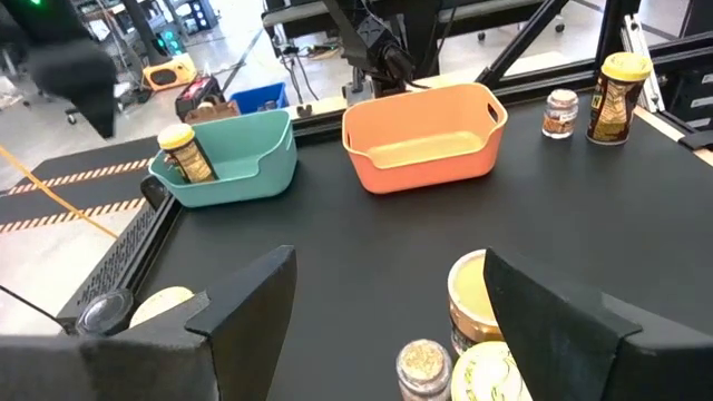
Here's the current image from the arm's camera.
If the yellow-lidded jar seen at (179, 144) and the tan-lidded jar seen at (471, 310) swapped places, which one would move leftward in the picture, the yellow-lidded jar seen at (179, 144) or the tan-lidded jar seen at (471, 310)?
The tan-lidded jar

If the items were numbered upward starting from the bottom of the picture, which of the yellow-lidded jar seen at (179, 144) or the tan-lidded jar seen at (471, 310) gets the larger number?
The yellow-lidded jar

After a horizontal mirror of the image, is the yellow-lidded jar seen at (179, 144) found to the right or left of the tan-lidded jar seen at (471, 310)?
Right

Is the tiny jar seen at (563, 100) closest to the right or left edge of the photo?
Right

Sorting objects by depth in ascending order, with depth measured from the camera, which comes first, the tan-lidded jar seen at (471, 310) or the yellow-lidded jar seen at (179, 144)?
The tan-lidded jar

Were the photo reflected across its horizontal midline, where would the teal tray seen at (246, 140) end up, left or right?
Left

